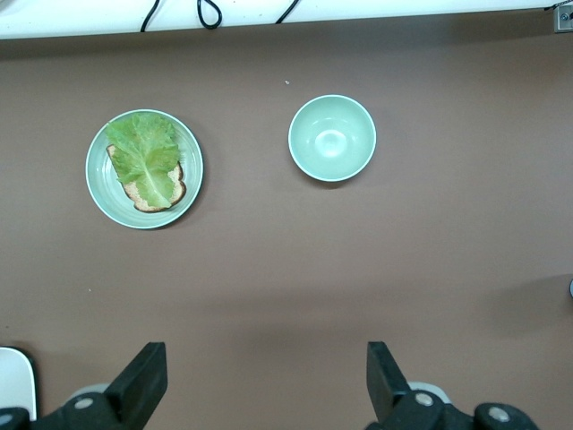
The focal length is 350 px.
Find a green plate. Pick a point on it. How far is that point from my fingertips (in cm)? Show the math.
Where the fingertips would meet: pixel (267, 350), depth: about 16.4 cm
Green plate: pixel (106, 190), depth: about 58.8 cm
Forward = object depth - fingertip depth = 58.8 - 16.4 = 42.4 cm
Right of the fingertips: about -30.2 cm
Down from the fingertips: about -11.1 cm
Distance = sqrt(forward^2 + right^2 + down^2) = sqrt(42.4^2 + (-30.2)^2 + (-11.1)^2) = 53.2 cm
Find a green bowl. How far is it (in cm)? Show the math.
Position in the image: (333, 130)
Edges: (288, 138), (375, 138)
Apparent span = 375 - 288 = 87 px
True span: about 13.6 cm
Distance = focal length * true span / apparent span = 350 * 13.6 / 87 = 54.7 cm
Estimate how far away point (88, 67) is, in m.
0.61
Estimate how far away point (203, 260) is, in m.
0.60
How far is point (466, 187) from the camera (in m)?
0.58
